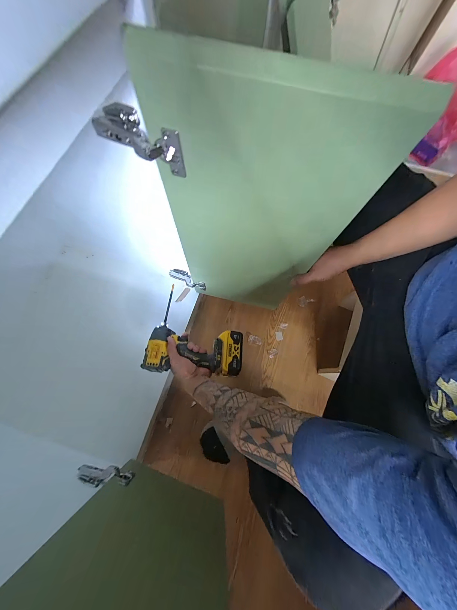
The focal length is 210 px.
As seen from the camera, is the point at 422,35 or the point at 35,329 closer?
the point at 35,329

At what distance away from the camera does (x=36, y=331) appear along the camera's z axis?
2.169 ft

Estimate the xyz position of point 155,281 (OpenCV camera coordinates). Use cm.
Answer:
(-27.0, -8.5, 78.7)

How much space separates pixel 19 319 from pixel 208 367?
612 mm

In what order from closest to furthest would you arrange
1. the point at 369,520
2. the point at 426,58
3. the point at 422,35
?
1. the point at 369,520
2. the point at 426,58
3. the point at 422,35

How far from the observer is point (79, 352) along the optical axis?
2.235 feet

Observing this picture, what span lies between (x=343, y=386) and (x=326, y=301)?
1.776 feet

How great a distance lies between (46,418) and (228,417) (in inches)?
20.10

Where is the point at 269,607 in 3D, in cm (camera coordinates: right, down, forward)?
(12.7, 94.1, 66.3)

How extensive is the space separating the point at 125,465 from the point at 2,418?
1.050ft

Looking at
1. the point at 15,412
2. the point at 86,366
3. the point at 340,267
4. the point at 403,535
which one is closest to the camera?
the point at 403,535

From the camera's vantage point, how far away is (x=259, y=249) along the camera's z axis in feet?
1.412

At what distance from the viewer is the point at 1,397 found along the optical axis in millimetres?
544

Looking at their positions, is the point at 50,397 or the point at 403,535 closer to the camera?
the point at 403,535

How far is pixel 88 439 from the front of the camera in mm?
561

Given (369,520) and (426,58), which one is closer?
(369,520)

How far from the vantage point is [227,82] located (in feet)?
0.628

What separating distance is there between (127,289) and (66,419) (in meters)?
0.441

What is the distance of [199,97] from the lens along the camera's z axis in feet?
0.678

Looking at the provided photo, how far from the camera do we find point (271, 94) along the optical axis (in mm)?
193

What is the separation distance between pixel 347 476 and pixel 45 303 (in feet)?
2.909

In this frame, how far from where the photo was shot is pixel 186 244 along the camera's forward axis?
472 millimetres

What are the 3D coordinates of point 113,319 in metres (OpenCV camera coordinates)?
(-0.417, 0.051, 0.770)
